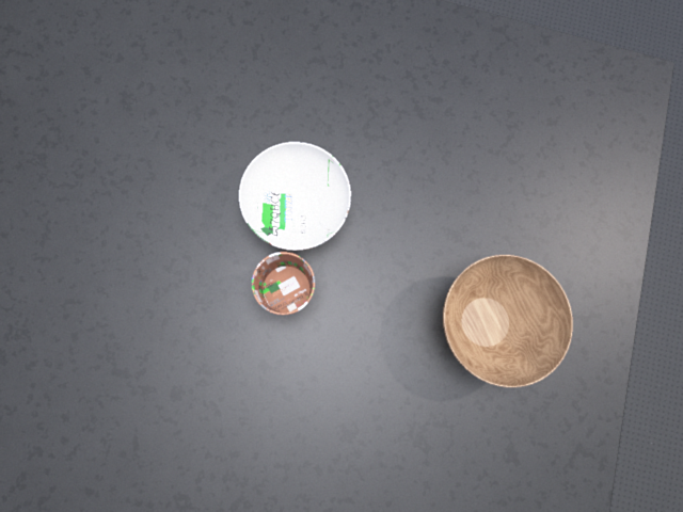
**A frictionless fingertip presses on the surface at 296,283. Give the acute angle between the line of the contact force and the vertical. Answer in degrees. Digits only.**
0

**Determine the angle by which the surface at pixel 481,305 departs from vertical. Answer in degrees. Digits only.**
90

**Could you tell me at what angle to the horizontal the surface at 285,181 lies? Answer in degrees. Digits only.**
37

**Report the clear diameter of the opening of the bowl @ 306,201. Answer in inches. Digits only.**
4.7

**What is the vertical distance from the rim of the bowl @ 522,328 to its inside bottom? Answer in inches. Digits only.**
2.8

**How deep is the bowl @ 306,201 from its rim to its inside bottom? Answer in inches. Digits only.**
2.1

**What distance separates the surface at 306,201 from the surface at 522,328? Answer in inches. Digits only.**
11.5

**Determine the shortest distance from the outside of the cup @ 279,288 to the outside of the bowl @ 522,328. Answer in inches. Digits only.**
5.4

